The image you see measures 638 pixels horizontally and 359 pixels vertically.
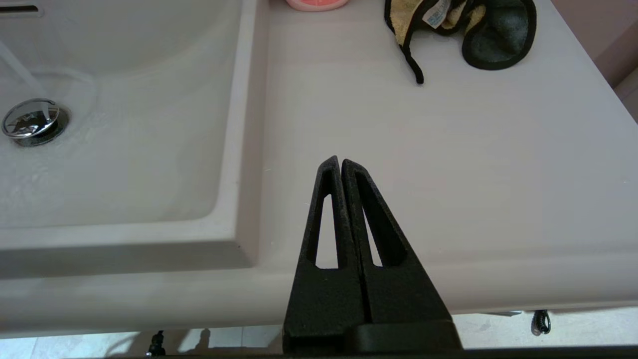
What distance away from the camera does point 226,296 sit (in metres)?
0.232

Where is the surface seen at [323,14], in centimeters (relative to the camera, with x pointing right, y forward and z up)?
(0.4, 38.7, 20.3)

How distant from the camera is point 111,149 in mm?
347

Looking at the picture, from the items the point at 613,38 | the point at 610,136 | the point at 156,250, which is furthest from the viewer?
the point at 613,38

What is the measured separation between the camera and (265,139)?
0.297 metres

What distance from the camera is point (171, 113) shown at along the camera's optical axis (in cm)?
35.5

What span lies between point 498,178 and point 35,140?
0.488 m

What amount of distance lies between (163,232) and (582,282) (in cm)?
30.0

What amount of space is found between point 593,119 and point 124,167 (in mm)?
465

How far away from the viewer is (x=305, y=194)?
0.876 ft

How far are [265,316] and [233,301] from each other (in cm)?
2.6

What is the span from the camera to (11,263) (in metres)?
0.212

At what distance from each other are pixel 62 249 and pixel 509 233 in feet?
1.026

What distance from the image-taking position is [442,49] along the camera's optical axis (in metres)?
0.351

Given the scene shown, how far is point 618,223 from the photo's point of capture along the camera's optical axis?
0.249 meters

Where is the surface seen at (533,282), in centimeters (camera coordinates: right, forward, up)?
(15.8, 23.5, -7.5)

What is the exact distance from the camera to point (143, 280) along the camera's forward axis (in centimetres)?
23.5

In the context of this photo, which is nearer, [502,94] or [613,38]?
[502,94]

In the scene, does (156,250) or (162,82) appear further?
(162,82)

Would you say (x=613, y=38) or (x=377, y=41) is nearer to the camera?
(x=377, y=41)

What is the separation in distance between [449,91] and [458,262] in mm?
174

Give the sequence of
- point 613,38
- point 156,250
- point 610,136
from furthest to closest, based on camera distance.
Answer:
point 613,38
point 610,136
point 156,250

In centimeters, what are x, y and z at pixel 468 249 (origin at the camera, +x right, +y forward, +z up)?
(11.3, 24.1, -5.2)
